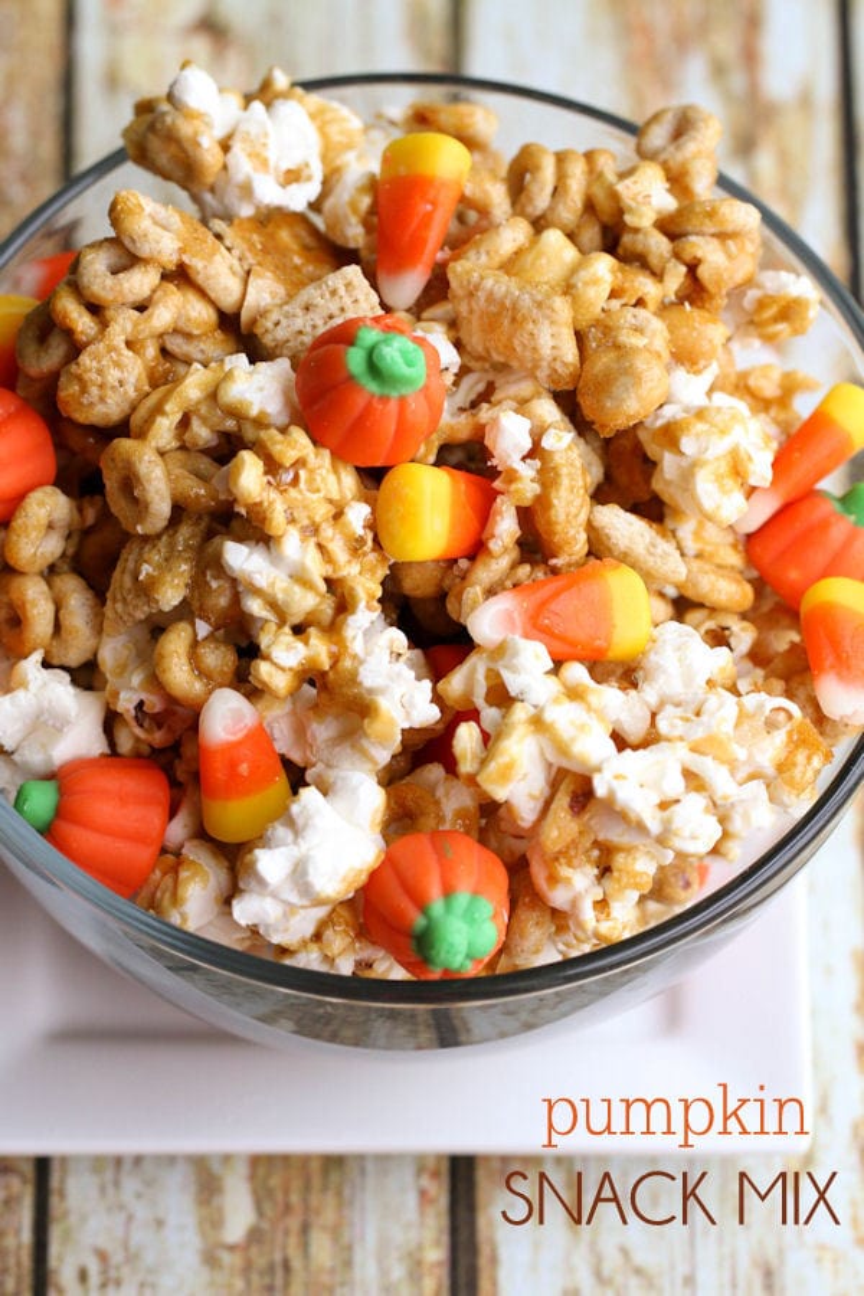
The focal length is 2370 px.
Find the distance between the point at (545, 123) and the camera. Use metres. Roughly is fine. 0.37 m.
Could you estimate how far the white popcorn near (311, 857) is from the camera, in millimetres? 288 mm.
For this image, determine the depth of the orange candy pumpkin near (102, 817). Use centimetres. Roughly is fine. 30 cm.
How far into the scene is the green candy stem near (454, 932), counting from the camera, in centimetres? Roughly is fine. 28 cm.
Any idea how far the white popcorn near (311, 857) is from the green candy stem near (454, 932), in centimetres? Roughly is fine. 2 cm.
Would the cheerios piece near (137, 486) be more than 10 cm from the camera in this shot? Yes.
